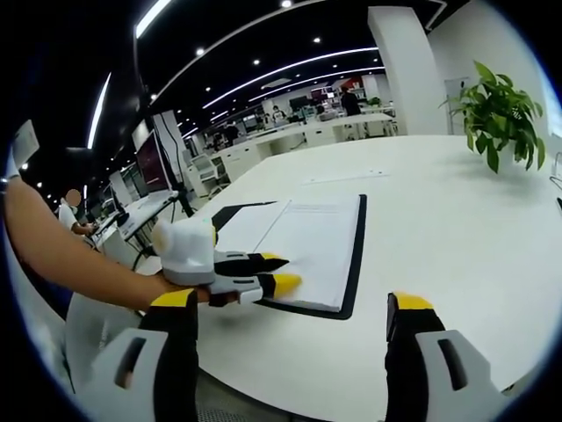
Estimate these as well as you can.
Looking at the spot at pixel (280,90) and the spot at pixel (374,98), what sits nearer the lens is the spot at pixel (374,98).
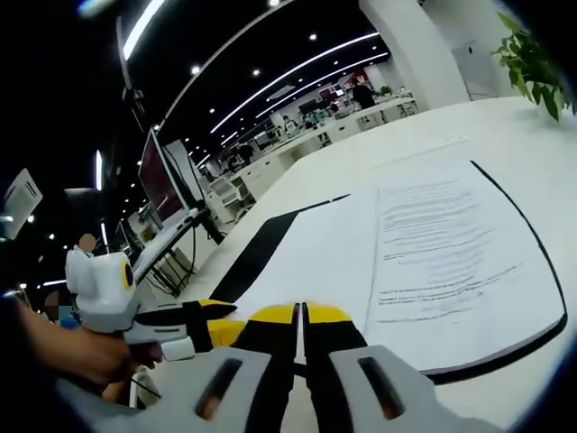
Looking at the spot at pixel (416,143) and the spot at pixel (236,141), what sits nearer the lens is the spot at pixel (416,143).
